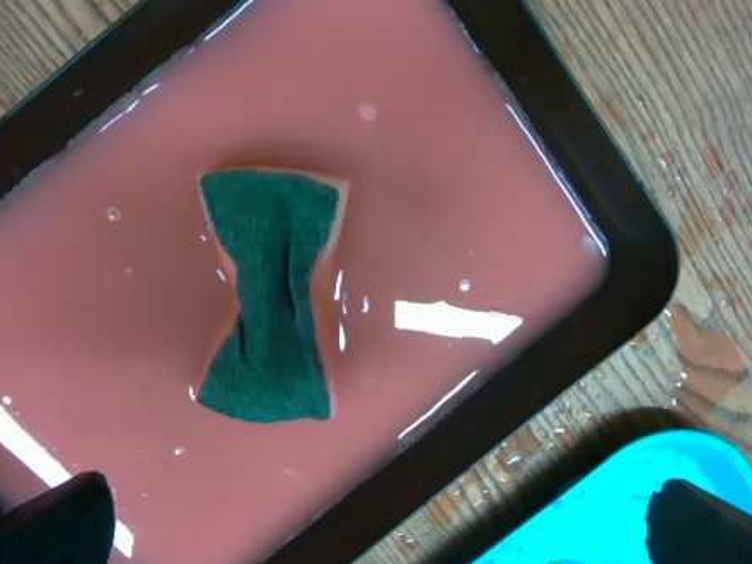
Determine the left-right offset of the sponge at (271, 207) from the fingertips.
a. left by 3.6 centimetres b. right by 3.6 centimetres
a. left by 3.6 centimetres
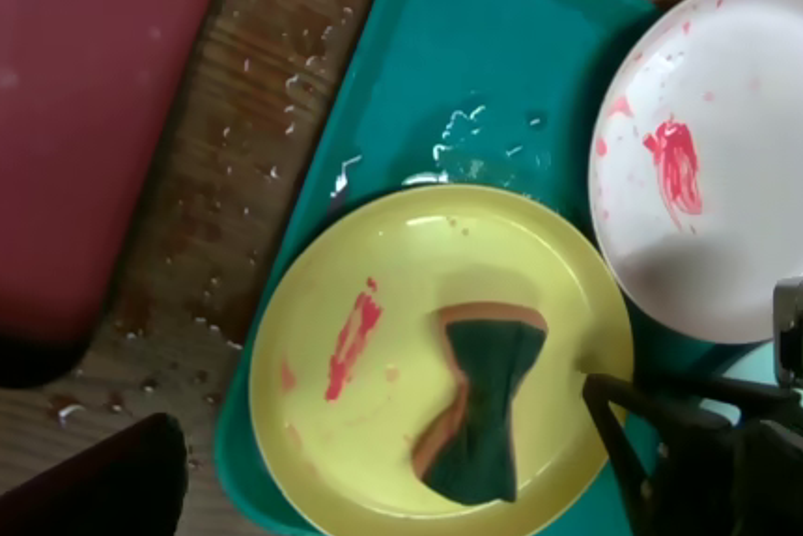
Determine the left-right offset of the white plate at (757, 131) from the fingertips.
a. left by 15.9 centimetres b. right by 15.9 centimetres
b. right by 15.9 centimetres
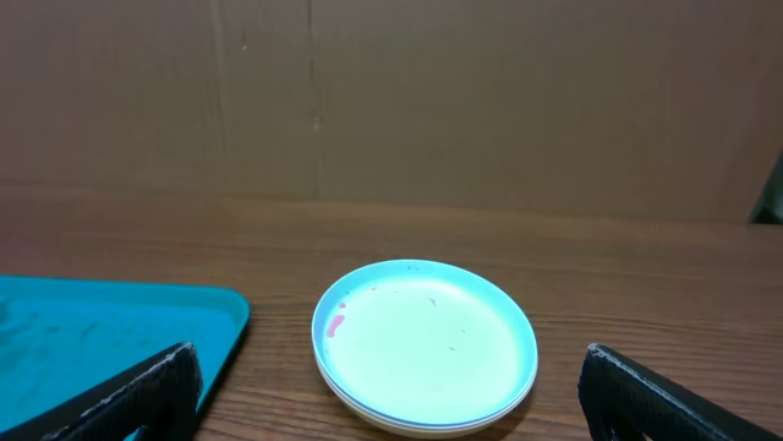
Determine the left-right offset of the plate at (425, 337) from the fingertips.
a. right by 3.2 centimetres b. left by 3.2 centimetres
a. right by 3.2 centimetres
